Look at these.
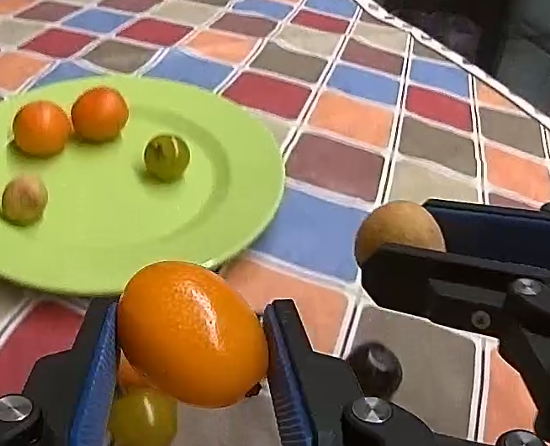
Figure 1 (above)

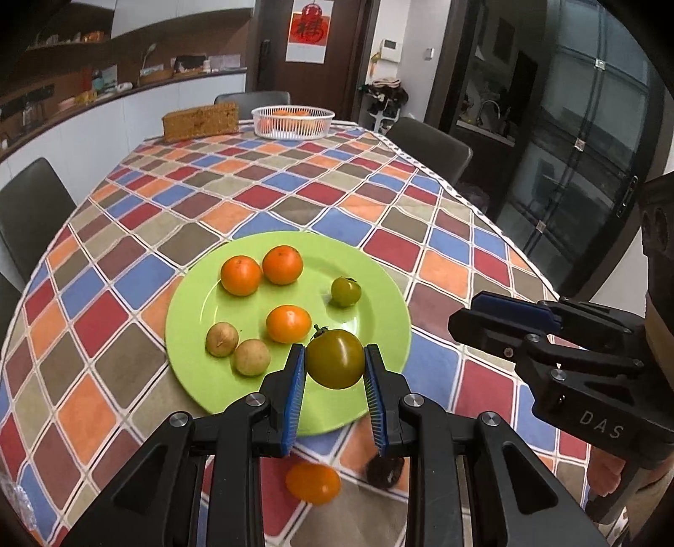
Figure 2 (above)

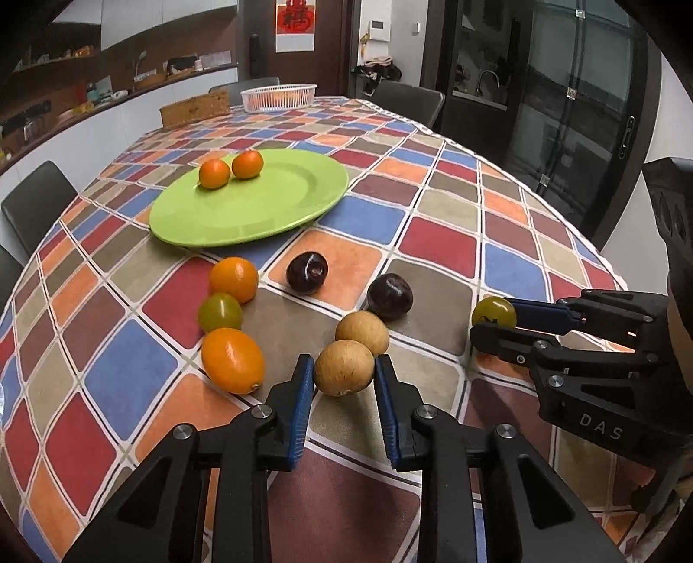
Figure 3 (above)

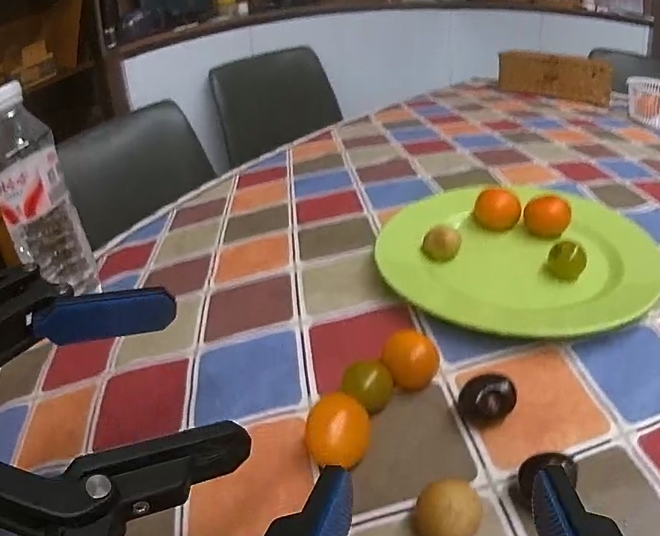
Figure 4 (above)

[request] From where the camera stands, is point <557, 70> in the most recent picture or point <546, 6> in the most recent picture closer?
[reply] point <557, 70> in the most recent picture
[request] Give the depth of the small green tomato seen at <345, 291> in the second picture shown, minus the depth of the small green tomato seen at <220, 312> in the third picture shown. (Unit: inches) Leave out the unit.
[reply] 3.9
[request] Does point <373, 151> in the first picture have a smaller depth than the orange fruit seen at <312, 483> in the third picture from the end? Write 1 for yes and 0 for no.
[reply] 0
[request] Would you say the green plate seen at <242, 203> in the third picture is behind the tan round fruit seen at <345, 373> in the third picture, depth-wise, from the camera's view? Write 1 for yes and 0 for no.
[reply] 1
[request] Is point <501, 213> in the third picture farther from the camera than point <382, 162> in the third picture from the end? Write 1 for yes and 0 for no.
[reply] 0
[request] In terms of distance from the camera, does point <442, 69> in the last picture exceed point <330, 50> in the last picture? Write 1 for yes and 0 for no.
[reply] 1
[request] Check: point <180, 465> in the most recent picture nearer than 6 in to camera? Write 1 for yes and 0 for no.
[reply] 1
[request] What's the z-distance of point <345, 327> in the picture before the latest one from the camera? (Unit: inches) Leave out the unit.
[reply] 5.5
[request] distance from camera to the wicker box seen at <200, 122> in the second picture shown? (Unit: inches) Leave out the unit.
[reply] 23.9
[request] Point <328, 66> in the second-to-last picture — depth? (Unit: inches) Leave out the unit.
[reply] 67.2
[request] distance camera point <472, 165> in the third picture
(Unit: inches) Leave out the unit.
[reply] 15.6
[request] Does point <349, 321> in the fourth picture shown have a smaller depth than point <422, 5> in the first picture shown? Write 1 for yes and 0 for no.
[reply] 1
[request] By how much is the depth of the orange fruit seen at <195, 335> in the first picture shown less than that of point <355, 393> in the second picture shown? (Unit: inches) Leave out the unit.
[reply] 2.9
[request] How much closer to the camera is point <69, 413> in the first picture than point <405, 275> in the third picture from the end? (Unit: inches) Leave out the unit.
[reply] 8.8
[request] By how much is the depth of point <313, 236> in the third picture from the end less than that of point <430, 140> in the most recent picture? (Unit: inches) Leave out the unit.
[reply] 13.8
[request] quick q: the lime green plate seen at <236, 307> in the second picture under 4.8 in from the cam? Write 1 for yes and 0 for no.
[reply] 0
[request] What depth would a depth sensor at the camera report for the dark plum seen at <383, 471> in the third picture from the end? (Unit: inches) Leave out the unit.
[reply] 5.4
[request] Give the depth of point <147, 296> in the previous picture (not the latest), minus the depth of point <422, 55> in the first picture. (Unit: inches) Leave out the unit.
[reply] -15.8
